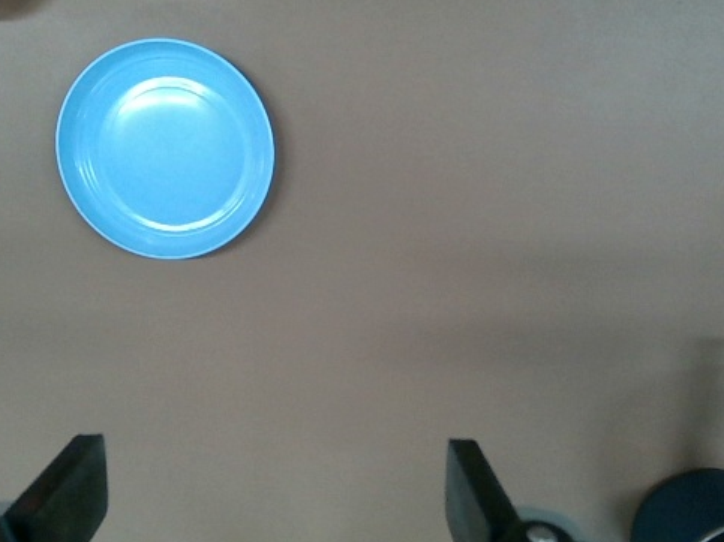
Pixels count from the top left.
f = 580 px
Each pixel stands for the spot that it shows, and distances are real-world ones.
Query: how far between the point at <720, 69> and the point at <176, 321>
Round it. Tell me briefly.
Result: ~57 cm
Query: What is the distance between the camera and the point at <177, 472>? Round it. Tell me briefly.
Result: About 62 cm.
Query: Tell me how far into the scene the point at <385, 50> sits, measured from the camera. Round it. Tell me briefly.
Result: Roughly 52 cm from the viewpoint.
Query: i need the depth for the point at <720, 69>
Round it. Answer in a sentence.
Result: It's roughly 54 cm from the lens.
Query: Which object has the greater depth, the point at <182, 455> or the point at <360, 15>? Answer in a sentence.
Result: The point at <182, 455> is deeper.
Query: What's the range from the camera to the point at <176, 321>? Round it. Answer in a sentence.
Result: The depth is 57 cm.
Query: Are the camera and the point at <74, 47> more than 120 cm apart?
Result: No.
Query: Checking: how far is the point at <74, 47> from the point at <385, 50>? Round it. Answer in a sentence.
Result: I get 29 cm.
